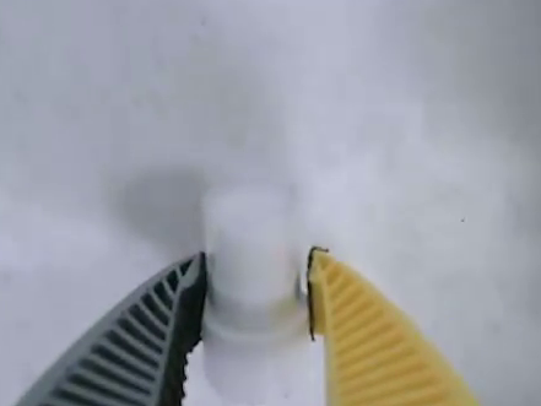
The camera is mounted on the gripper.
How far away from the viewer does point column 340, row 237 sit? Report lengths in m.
0.154m

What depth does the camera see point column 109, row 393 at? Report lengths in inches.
3.6in

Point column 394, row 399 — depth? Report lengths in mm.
91mm

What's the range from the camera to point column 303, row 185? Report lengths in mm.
150mm

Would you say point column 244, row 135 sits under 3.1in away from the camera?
no

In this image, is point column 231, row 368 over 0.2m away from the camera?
no

